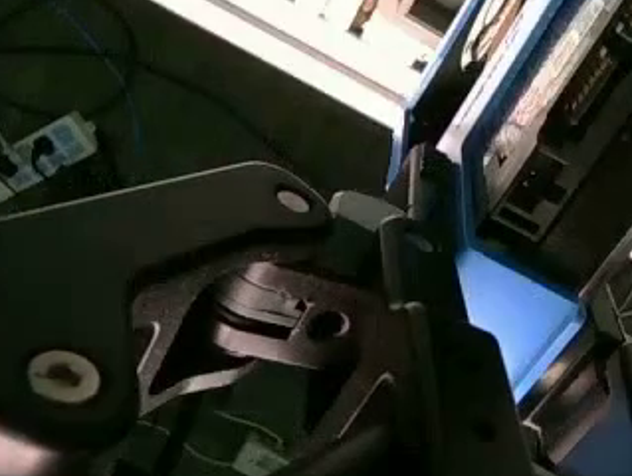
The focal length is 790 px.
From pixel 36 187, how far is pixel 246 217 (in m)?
1.45

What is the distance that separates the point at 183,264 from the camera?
0.09 metres

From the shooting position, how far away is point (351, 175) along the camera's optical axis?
1382 mm

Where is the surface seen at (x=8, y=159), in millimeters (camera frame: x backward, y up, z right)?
(-1453, 135, -531)

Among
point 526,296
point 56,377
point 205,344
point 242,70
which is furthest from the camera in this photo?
point 242,70

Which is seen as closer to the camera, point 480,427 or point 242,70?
point 480,427

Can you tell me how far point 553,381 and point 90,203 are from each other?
0.264ft

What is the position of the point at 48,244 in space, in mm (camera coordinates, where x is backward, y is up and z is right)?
(-86, -1, -28)

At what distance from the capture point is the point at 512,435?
8.3 centimetres

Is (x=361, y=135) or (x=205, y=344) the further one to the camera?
(x=361, y=135)

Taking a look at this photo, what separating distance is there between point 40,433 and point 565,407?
0.287ft

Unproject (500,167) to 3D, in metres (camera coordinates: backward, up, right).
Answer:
(-0.138, 0.013, 0.033)

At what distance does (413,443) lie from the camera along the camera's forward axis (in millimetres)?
81

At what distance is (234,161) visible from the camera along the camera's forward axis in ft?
4.61

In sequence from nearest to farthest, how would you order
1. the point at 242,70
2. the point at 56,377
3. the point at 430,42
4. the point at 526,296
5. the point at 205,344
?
the point at 56,377
the point at 205,344
the point at 526,296
the point at 430,42
the point at 242,70

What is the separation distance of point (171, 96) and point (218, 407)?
652 millimetres

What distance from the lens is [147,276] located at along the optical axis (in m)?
0.09

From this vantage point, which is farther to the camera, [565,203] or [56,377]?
[565,203]

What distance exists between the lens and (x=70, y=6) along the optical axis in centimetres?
132.4

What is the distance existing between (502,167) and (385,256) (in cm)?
3.8

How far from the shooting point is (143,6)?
4.284ft

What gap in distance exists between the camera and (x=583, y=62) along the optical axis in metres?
0.12

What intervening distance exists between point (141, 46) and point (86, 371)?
52.21 inches
